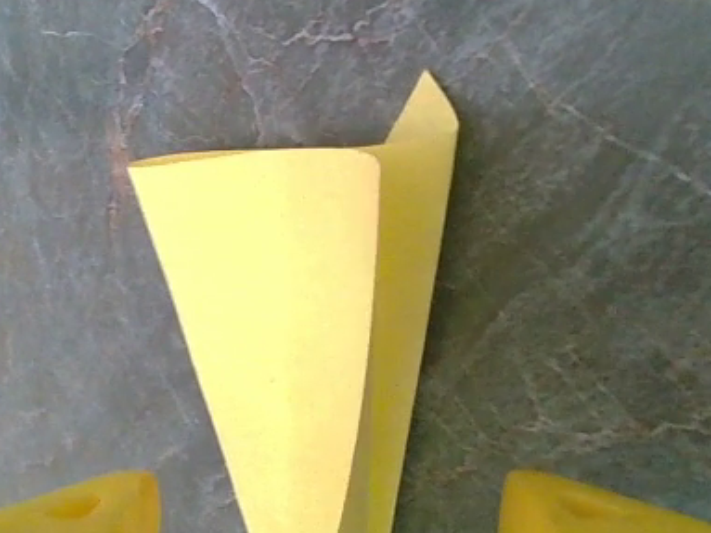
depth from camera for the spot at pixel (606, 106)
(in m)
0.087 m
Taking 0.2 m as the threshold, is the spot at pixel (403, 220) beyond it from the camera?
nope
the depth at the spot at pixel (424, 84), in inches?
4.1 in
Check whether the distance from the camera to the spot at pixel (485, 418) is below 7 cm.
nope
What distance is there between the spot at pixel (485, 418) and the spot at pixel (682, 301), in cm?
4.1 cm
